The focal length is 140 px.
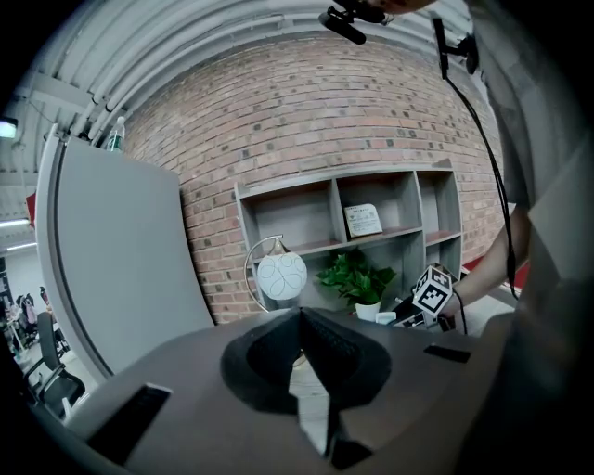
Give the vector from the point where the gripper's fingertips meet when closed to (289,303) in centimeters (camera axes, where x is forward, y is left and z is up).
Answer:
(49.3, 4.8, -25.1)

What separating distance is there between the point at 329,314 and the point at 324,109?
0.784 metres

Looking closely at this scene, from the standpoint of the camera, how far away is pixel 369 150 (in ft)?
1.716

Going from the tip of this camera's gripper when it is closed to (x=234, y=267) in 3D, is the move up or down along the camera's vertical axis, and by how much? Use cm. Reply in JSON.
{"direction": "down", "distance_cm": 9.0}

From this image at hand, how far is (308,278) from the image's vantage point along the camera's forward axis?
58.5cm

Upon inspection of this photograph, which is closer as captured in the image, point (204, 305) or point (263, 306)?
point (263, 306)

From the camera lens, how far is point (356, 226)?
483 mm

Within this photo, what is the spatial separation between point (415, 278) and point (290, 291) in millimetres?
537

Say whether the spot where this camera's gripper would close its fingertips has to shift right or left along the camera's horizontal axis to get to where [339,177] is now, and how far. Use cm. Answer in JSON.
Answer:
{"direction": "right", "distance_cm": 12.1}

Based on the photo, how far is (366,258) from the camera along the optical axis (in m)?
0.565

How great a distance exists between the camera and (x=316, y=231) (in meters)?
0.561

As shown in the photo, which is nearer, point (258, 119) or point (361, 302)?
point (361, 302)

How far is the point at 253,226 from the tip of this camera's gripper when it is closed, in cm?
45.9

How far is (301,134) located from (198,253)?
75.7 centimetres

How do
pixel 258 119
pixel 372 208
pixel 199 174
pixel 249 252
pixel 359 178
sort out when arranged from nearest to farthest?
pixel 249 252 → pixel 359 178 → pixel 372 208 → pixel 258 119 → pixel 199 174

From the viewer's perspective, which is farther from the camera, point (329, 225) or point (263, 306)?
point (329, 225)

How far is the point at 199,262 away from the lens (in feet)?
2.065

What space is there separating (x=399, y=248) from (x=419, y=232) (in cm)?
14.4

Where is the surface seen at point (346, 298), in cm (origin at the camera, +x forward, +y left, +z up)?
(58.5, -22.1, -27.7)

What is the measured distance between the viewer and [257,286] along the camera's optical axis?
45.3cm

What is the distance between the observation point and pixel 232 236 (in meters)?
0.602

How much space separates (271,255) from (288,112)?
2.135ft

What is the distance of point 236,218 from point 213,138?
442mm

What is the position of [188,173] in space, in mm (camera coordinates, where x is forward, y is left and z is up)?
(581, 566, 335)

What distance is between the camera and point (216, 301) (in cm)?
64.9

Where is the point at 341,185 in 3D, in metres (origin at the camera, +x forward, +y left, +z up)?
(0.502, -0.165, 0.200)

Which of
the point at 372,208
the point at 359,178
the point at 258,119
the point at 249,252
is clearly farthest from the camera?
the point at 258,119
